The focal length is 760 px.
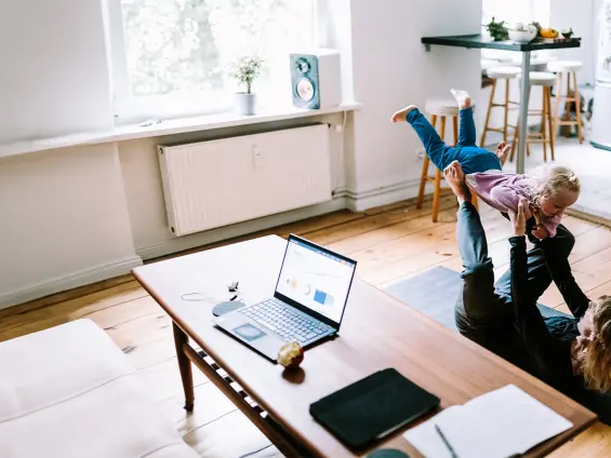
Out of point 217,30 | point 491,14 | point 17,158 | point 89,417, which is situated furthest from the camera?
point 491,14

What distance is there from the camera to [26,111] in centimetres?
358

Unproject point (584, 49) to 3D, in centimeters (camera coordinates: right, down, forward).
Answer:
(259, -169, 676)

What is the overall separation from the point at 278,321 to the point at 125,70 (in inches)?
86.8

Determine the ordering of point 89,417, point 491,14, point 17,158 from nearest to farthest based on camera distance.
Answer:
1. point 89,417
2. point 17,158
3. point 491,14

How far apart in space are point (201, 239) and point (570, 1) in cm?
417

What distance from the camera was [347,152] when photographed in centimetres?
491

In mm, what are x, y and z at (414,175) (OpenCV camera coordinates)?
(755, -367, 5180)

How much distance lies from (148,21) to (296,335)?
243 centimetres

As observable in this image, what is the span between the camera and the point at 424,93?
4.95m

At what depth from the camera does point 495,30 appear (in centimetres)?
466

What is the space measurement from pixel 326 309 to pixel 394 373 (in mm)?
343

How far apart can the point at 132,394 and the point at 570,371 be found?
50.5 inches

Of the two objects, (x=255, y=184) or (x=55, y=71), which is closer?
(x=55, y=71)

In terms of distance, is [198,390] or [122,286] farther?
[122,286]

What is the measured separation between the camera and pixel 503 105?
626cm

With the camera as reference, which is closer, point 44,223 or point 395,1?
point 44,223

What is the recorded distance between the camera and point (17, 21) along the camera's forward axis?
3462mm

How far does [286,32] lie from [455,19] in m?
1.16

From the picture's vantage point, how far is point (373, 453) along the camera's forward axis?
5.01 ft

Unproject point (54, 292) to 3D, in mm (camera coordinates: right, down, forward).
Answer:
(-1136, 296, 3871)

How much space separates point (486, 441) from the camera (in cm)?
156

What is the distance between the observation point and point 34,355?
7.81 feet
